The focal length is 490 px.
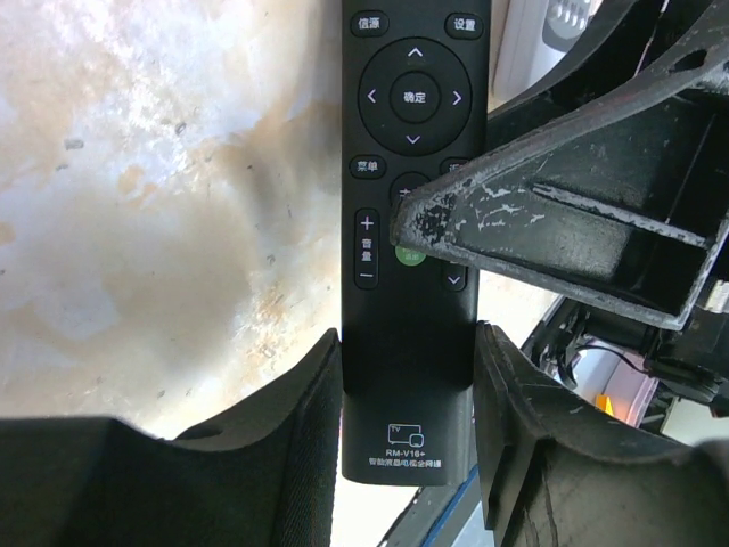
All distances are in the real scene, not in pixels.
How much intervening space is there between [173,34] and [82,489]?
0.102 metres

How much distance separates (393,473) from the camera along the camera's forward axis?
143 mm

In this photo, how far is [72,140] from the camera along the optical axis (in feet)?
0.337

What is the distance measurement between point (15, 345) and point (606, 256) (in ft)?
0.463

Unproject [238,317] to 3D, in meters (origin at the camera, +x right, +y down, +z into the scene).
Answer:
(-0.037, 0.013, 0.151)

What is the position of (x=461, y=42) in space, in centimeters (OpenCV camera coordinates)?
(2.5, -5.9, 12.4)

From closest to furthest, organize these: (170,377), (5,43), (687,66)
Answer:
(5,43)
(687,66)
(170,377)

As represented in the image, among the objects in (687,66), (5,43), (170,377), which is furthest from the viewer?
(170,377)

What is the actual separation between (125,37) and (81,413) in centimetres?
8.7

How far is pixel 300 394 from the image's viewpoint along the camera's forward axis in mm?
97

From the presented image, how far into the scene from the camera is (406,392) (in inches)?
5.48

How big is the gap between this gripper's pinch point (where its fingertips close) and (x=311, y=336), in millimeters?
47

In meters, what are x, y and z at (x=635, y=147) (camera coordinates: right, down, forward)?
(0.070, -0.033, 0.121)

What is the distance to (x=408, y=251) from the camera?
0.437 feet

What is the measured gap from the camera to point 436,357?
5.40 inches

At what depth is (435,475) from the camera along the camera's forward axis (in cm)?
14.2

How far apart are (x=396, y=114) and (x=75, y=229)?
3.07 inches

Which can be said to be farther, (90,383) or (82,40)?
(90,383)

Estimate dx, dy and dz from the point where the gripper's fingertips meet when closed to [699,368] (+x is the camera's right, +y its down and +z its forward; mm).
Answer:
(240, 53, 200)

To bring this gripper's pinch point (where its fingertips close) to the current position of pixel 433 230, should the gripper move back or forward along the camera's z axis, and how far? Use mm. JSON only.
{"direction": "back", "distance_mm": 25}

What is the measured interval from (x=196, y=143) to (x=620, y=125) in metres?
0.105

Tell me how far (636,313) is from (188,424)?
132 mm

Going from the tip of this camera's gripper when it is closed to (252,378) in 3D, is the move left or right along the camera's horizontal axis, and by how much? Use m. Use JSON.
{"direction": "left", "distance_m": 0.052}

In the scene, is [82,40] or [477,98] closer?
[82,40]

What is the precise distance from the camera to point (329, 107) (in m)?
0.148

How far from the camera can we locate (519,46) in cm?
19.4

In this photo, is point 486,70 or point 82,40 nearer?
point 82,40
